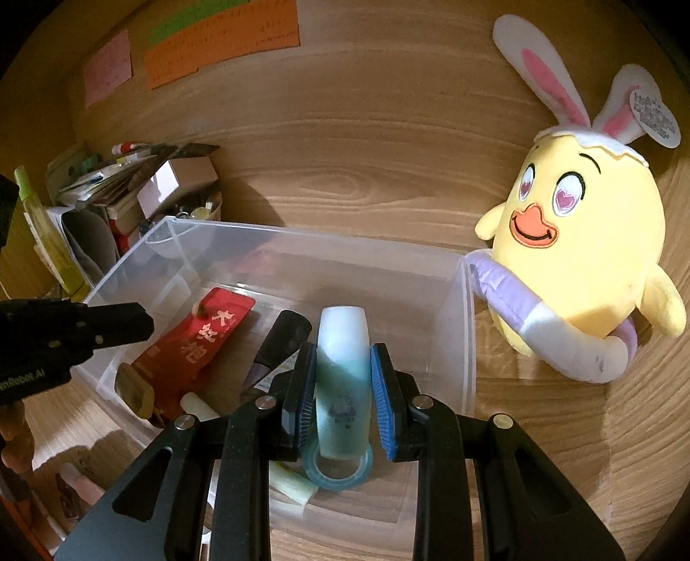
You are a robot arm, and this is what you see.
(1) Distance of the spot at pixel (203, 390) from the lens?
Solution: About 169 millimeters.
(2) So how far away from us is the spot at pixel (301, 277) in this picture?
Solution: Roughly 207 millimeters from the viewpoint.
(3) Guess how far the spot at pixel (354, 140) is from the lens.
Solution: Roughly 225 millimeters.
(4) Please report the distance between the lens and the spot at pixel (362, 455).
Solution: 98 millimeters.
